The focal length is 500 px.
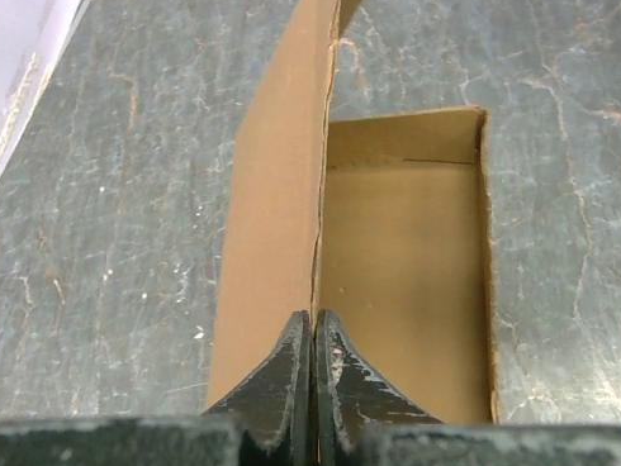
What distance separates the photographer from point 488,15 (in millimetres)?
500

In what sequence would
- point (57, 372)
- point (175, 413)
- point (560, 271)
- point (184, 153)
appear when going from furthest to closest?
point (184, 153)
point (57, 372)
point (175, 413)
point (560, 271)

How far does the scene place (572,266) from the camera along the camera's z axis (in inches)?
14.41

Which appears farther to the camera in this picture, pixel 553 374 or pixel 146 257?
pixel 146 257

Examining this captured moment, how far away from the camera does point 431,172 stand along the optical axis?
16.29 inches

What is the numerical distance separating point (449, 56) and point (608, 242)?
0.774ft

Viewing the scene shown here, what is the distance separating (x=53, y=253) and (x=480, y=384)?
437 millimetres

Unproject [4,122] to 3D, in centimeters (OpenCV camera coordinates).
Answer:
(-38.0, -13.7, 62.1)

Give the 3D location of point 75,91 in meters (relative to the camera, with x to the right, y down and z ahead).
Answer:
(-0.298, -0.179, 0.636)

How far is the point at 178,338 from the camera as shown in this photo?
43.2cm

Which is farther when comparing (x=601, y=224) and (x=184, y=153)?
(x=184, y=153)

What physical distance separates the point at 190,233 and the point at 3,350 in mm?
219

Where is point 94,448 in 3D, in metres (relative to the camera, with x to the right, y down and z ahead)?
(-0.015, 0.015, 0.033)

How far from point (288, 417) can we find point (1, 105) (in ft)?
2.283

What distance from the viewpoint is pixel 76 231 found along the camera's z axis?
52.6 cm

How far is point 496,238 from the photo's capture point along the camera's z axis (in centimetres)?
39.2

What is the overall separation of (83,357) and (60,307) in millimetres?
66

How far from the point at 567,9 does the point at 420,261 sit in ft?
0.976

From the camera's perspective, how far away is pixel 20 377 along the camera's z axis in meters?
0.460

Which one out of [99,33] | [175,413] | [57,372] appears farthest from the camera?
[99,33]

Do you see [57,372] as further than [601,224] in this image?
Yes

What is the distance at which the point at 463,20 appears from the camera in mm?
507

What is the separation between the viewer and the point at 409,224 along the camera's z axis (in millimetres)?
405
